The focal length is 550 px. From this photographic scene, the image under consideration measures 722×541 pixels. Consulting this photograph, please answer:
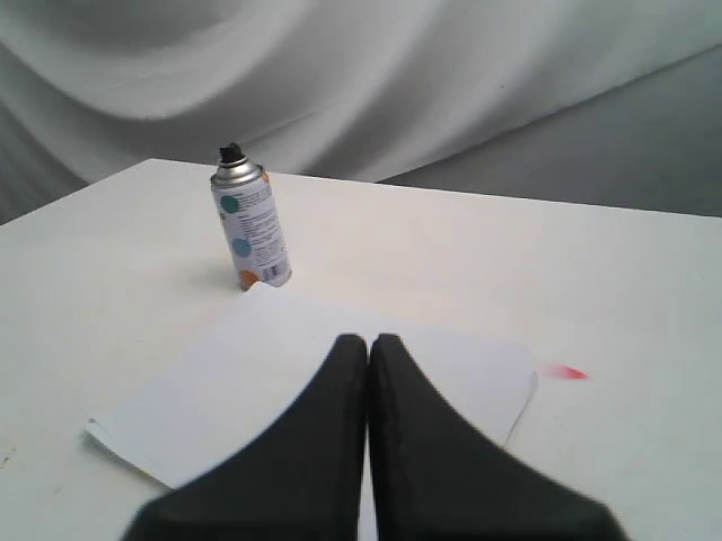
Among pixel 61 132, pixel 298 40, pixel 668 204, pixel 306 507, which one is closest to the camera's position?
pixel 306 507

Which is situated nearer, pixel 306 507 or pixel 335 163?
pixel 306 507

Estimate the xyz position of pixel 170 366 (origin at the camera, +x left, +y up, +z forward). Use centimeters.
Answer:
(17.5, -11.2, 51.8)

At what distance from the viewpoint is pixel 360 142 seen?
1.089 m

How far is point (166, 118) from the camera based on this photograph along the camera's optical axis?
1.189 meters

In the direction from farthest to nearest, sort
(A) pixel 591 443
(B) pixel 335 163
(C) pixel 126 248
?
(B) pixel 335 163, (C) pixel 126 248, (A) pixel 591 443

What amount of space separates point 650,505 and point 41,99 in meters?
1.386

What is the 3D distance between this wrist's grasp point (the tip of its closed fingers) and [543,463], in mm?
296

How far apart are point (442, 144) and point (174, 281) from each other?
0.559 metres

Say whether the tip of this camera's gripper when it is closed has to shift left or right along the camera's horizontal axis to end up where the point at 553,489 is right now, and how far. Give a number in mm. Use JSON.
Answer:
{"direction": "right", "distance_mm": 20}

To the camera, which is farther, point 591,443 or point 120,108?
point 120,108

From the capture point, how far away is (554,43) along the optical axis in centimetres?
83.1

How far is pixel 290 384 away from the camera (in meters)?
0.469

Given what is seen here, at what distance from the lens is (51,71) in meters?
1.212

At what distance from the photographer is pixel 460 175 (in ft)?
3.407

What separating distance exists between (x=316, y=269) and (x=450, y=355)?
215mm

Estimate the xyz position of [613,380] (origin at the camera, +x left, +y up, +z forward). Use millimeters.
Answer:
(-189, -100, 419)

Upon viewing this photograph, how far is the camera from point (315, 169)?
1142 millimetres

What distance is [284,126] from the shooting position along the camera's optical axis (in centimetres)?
112.1

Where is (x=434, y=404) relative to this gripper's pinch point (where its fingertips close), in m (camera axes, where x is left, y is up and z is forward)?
(-0.010, 0.009, -0.034)

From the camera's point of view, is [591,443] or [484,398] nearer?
[591,443]

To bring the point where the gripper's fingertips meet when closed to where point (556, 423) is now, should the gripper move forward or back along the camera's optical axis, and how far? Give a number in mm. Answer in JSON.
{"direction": "forward", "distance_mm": 274}

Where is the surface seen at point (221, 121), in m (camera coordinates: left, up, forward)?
(0.286, 0.259, 1.155)

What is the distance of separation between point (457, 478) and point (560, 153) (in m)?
0.934

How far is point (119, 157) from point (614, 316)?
45.66 inches

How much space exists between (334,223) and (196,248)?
183 millimetres

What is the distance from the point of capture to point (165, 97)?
115.8 cm
